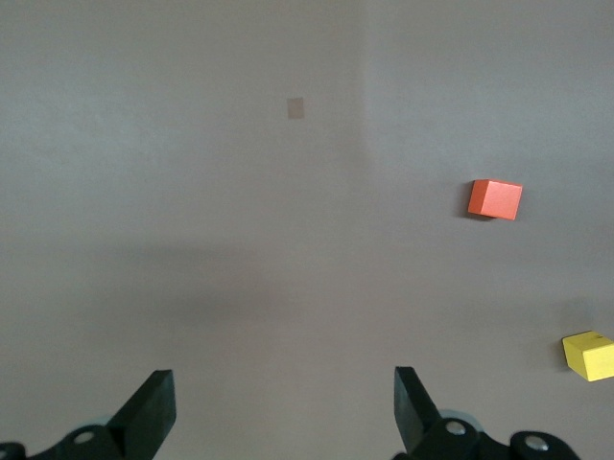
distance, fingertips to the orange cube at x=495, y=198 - 0.443 m
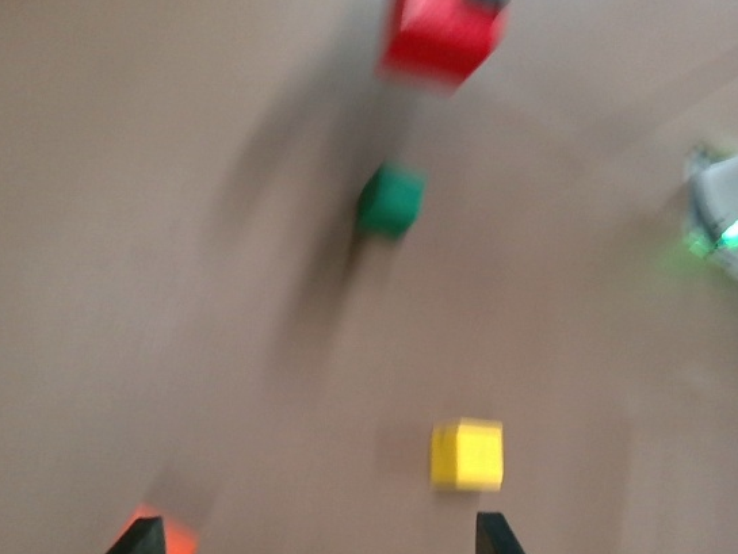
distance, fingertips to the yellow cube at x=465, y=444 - 0.331 m
